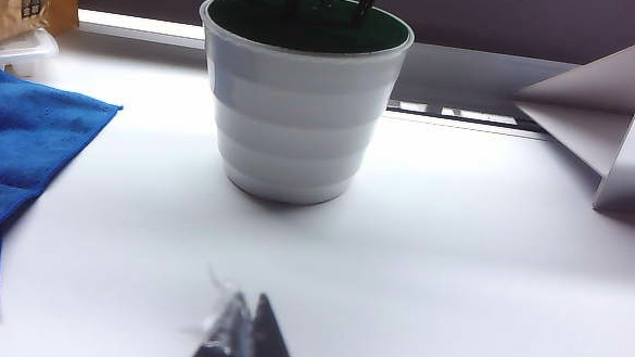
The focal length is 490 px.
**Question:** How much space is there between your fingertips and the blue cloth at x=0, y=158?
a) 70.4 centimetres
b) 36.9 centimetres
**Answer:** b

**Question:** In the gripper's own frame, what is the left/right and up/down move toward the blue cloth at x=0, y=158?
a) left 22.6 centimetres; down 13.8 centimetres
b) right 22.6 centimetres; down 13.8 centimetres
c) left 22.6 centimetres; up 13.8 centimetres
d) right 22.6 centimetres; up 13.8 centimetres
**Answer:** a

